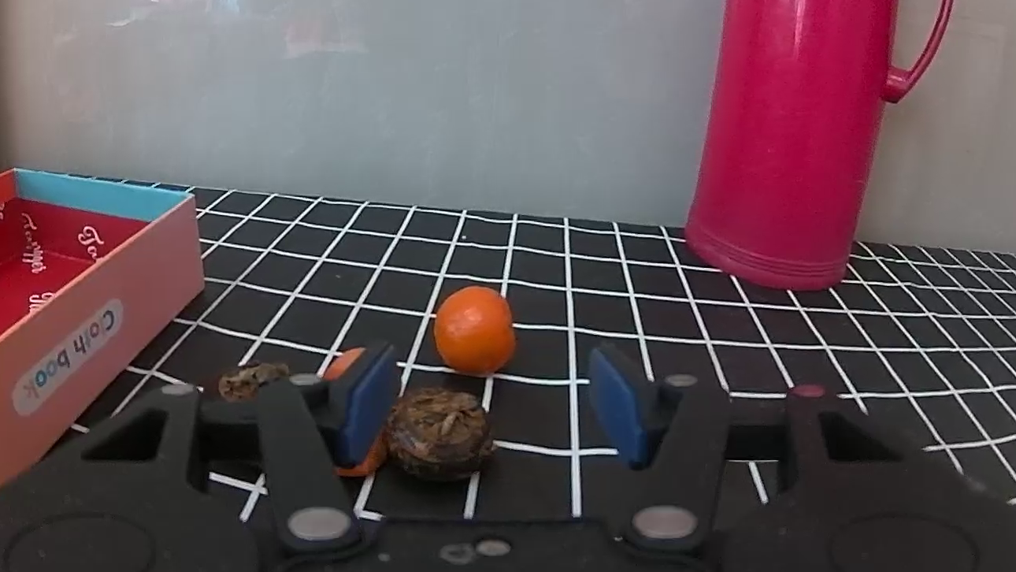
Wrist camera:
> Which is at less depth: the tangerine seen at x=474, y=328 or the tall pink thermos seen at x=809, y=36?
tangerine
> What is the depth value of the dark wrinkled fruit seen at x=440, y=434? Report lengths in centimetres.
20.4
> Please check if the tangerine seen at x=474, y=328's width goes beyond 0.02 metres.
yes
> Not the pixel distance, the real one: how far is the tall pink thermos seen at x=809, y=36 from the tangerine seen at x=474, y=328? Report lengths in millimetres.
284
